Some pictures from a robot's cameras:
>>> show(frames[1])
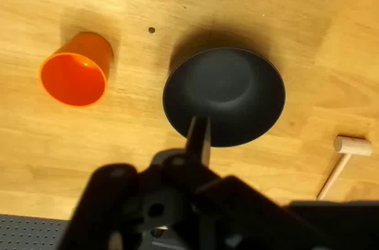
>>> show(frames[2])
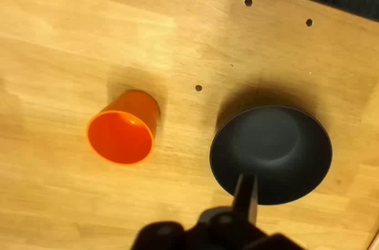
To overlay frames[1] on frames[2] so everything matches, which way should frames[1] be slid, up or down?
Down.
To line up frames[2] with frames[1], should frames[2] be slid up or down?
Up.
